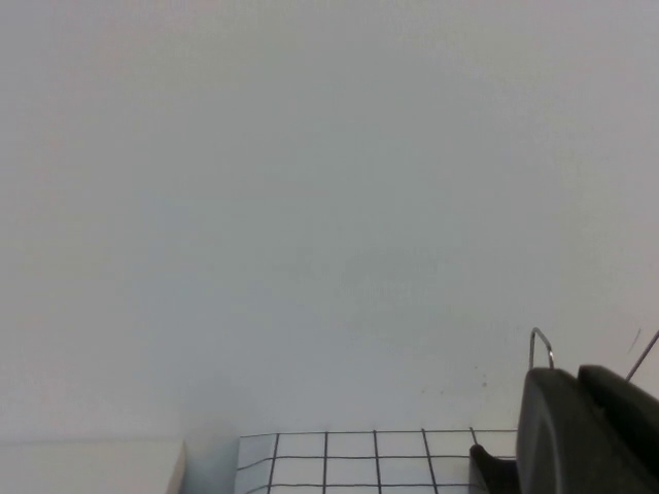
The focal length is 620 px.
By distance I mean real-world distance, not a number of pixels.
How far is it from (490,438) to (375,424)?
0.382 feet

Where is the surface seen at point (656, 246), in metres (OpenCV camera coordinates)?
(0.311, -0.008, 0.590)

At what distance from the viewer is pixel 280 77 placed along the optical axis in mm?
524

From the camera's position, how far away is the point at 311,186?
1.836 feet

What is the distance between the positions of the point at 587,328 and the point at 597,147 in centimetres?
18.1

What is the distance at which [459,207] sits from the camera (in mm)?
572

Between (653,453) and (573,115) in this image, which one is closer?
(653,453)

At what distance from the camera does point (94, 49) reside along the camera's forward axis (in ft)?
1.66

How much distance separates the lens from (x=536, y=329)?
613 mm

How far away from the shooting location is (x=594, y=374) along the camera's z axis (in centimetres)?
10.7

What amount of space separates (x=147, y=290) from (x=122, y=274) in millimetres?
28

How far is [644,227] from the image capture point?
0.58 m

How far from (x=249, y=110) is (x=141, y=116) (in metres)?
0.09

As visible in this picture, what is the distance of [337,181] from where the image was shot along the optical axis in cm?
55.9

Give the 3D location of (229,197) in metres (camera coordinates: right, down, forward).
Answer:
(-0.087, -0.053, 0.561)

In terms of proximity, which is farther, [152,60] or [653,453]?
[152,60]

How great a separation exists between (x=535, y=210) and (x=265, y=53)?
0.28 meters

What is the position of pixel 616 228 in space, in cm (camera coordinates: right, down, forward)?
(27.0, -2.5, 58.4)

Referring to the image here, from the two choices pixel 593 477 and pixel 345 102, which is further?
pixel 345 102

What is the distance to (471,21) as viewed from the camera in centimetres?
51.5
